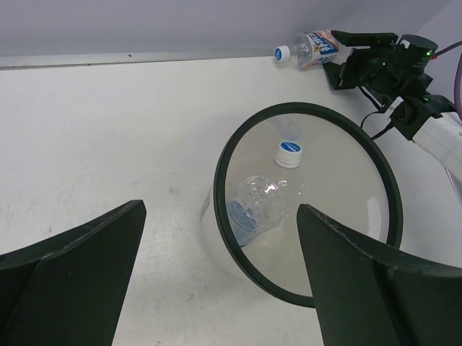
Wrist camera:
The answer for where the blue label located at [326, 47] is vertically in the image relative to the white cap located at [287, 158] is up.
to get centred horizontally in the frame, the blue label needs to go left.
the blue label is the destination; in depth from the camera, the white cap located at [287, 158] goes farther
